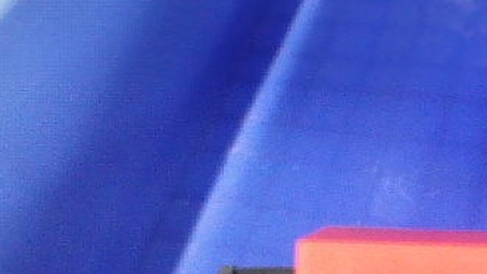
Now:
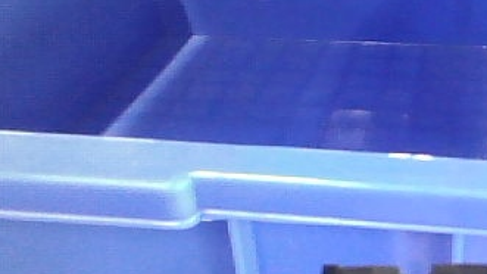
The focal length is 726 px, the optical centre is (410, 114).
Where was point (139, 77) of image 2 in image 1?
[278, 18]
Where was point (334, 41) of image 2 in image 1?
out of view
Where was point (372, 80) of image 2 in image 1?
out of view
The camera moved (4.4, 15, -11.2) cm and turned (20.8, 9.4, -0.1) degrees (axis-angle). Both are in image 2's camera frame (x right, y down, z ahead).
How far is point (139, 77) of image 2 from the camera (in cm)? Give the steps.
In image 1: (278, 18)
Lens distortion: small
Without the rotation = (278, 18) rotated by (-20.8, -9.4, 0.1) degrees = (145, 287)
Parallax in y = 287 - 77 = 210 px
Pixels from centre = 287 - 114 = 173 px
Depth = (focal length * move down - pixels from centre * move ahead) / parallax = (726 * 15 - 173 * (-11.2)) / 210 = (10890 - (-1937.6)) / 210 = 12827.6 / 210 = 61.1 cm
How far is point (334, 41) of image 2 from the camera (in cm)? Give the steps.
In image 1: out of view, so can't triangulate
Depth ~ 68.4 cm
